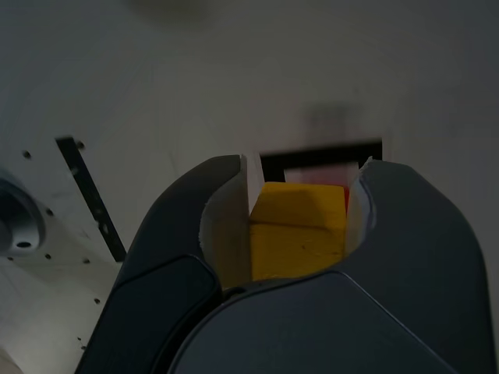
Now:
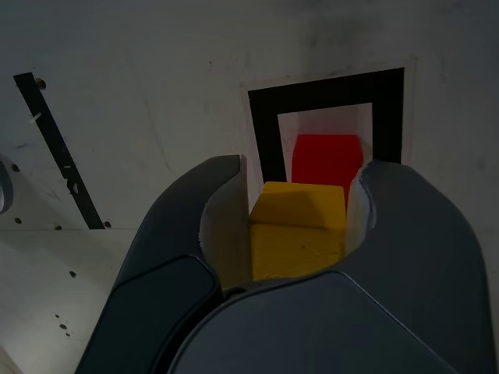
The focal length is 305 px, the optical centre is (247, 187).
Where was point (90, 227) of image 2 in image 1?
[116, 261]
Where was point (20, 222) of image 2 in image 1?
[50, 257]
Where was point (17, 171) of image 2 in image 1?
[51, 215]
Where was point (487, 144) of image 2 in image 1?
[445, 195]
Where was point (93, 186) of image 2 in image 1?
[122, 227]
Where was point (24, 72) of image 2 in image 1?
[65, 137]
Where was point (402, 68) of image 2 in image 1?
[380, 140]
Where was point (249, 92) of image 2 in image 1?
[261, 155]
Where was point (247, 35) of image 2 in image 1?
[260, 114]
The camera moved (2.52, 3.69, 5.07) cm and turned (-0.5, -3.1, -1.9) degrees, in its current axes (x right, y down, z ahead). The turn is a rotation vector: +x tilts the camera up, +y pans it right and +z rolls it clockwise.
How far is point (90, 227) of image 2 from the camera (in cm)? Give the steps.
Match in image 1: (116, 261)
Lens distortion: small
Corrected for the turn = (116, 261) rotated by (0.5, 3.1, 1.9) degrees = (133, 253)
Shift in x = 133 − 90 = 43 px
Pixels from centre = 133 − 247 = -114 px
Depth = (focal length × move right − pixels from centre × move ahead) / shift = (305 × 2.52 − (-114) × 5.07) / 43 = (768.6 − (-577.98)) / 43 = 1346.58 / 43 = 31.3 cm
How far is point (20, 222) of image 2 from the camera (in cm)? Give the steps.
Match in image 1: (50, 257)
Lens distortion: small
Corrected for the turn = (50, 257) rotated by (0.5, 3.1, 1.9) degrees = (71, 246)
Shift in x = 71 − 20 = 51 px
Pixels from centre = 71 − 247 = -176 px
Depth = (focal length × move right − pixels from centre × move ahead) / shift = (305 × 2.52 − (-176) × 5.07) / 51 = (768.6 − (-892.32)) / 51 = 1660.92 / 51 = 32.6 cm
